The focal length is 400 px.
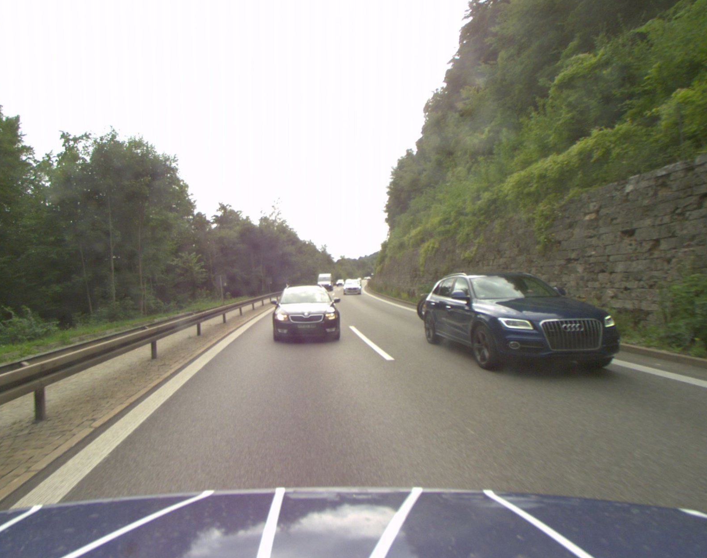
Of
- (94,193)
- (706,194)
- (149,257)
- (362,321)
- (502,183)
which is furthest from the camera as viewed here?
(149,257)

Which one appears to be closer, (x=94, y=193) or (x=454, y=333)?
(x=454, y=333)

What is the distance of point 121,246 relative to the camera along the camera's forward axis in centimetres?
2576

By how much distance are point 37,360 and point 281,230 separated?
5501 cm

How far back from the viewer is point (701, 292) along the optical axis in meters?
8.37

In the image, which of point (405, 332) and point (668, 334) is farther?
point (405, 332)

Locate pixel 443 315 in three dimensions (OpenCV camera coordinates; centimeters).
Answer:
(178, 77, 909)

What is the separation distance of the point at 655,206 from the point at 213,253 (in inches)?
1770

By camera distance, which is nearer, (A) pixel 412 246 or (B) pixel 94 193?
(B) pixel 94 193

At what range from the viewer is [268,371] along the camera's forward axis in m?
7.48

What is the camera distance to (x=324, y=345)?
1065 cm

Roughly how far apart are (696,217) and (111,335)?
821 inches

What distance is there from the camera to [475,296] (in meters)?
10.7

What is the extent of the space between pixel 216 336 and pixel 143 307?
18067mm

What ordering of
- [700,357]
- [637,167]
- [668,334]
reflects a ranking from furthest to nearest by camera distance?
1. [637,167]
2. [668,334]
3. [700,357]

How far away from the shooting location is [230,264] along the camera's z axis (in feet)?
173

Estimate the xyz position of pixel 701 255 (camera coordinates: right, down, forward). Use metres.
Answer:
(6.40, -0.42, 9.03)

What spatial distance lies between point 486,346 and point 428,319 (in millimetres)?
1975

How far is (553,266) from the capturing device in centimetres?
1345

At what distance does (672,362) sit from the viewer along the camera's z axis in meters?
7.97

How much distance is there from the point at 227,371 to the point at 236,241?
161 ft

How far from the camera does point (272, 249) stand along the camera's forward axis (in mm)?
60437

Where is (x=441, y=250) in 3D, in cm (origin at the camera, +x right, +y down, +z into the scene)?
(486, -163, 2552)
